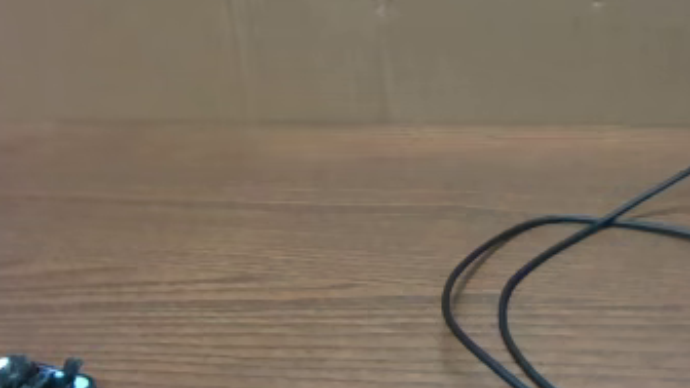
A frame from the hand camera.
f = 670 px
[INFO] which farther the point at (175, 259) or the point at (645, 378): The point at (175, 259)
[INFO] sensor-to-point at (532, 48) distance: 22.5 inches
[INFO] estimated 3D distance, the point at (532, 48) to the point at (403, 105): 5.3 inches
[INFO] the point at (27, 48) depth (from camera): 29.0 inches
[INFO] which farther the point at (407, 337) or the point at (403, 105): The point at (403, 105)
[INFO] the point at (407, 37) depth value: 23.7 inches
